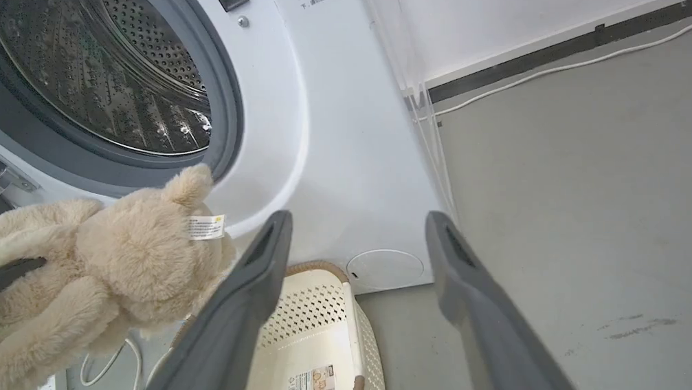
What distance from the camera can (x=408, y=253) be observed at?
46.5 centimetres

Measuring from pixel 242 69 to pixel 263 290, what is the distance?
0.279m

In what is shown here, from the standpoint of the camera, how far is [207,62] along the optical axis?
1.007ft

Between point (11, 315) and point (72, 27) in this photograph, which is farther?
point (72, 27)

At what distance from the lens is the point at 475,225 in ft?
1.977

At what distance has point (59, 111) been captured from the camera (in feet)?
1.519

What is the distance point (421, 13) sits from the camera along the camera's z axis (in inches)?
29.00

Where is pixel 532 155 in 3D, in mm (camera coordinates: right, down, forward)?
(360, -77, 645)

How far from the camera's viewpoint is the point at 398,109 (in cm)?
30.6

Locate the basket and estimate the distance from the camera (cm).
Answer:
[323, 314], 55.5 cm

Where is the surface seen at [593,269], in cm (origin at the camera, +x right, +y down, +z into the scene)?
(35.1, 10.5, 46.6)

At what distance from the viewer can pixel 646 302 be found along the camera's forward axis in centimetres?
41.1

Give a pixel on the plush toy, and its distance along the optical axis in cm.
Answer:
(116,258), 27.0 cm

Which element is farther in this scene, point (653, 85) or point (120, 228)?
point (653, 85)

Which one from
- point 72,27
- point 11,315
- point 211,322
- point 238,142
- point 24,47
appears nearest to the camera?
point 211,322

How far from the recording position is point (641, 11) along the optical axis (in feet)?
2.228

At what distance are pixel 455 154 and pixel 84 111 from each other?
678 millimetres

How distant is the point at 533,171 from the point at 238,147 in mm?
527

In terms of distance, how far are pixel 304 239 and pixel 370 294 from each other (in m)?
0.201
